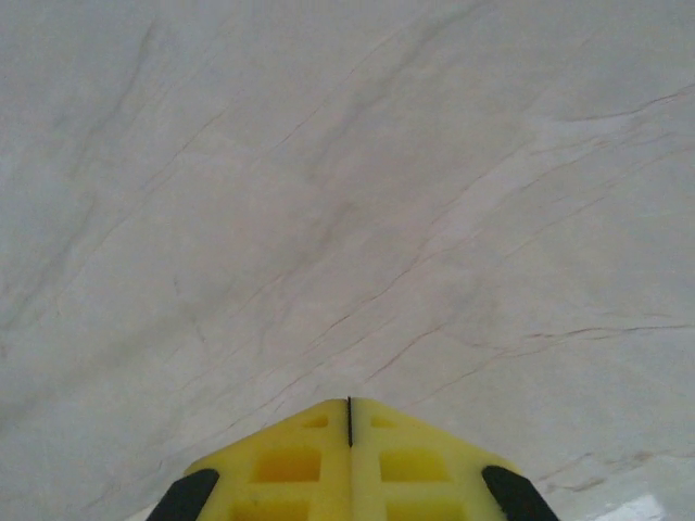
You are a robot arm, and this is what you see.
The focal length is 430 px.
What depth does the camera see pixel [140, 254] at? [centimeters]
21.3 cm
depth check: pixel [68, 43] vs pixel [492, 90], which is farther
Pixel [68, 43]
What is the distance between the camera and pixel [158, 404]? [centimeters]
20.2 cm
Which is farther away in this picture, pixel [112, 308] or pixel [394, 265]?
Pixel [112, 308]
